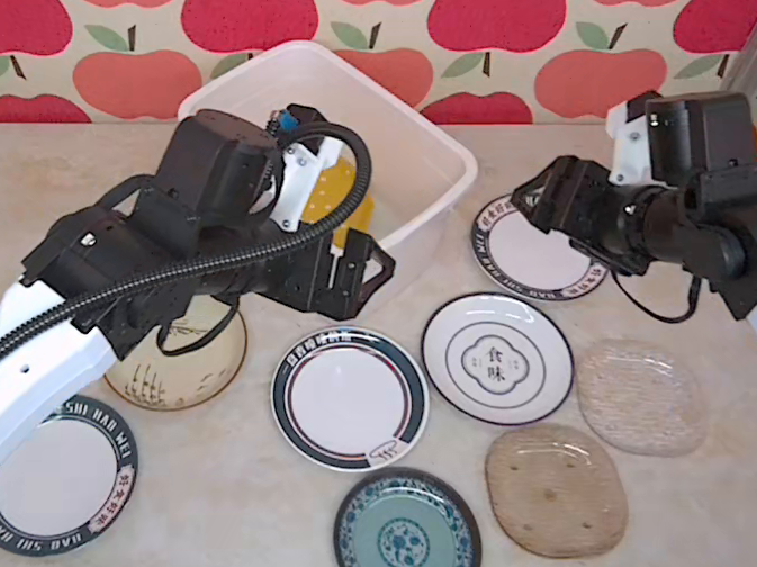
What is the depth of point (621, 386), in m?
0.971
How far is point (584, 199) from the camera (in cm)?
67.0
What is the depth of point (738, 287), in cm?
52.5
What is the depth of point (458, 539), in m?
0.853
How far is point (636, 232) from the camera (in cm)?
62.9
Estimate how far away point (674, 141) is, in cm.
58.3
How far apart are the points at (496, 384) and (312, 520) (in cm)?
27.1
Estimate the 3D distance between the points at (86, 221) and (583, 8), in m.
0.862
